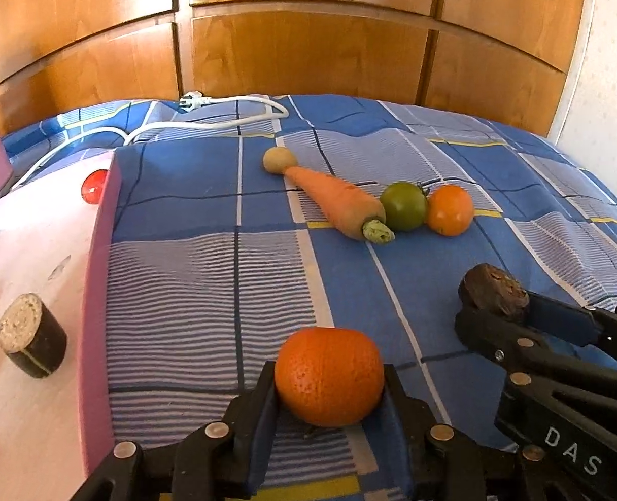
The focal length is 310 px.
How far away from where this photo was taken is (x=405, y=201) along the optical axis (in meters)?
0.186

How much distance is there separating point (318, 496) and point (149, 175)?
26.4cm

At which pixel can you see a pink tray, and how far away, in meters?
(100,292), 0.133 meters

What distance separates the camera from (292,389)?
93 millimetres

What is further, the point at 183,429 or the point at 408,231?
the point at 408,231

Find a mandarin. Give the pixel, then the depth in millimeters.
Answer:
[329,376], 92 millimeters

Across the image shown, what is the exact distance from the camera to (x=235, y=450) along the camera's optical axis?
6.7 centimetres

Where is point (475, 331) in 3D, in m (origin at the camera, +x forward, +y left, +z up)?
(0.120, -0.074, -0.034)

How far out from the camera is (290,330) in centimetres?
13.8

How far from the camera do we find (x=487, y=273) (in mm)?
139

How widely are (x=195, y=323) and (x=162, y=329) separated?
0.66 inches

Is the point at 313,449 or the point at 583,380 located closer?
the point at 583,380

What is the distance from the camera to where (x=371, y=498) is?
80mm

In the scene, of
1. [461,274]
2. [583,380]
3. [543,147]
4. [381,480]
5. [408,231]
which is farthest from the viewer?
[543,147]

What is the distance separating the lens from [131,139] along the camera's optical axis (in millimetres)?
268

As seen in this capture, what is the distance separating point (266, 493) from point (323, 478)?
2.1 cm

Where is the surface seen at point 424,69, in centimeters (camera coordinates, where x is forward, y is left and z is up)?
(43.9, -18.7, 31.5)

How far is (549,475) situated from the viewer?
0.141 ft

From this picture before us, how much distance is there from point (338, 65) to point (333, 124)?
16.7cm
